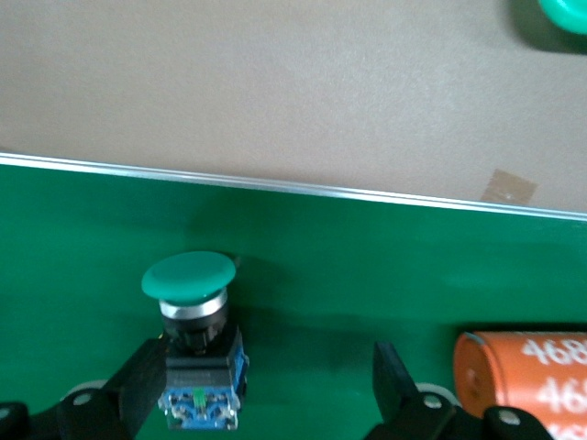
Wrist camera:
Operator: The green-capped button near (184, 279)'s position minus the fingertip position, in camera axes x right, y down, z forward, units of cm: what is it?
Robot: -3.7, -3.5, -1.0
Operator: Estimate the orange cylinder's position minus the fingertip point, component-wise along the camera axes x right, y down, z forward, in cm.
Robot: 11.0, 0.4, -1.6
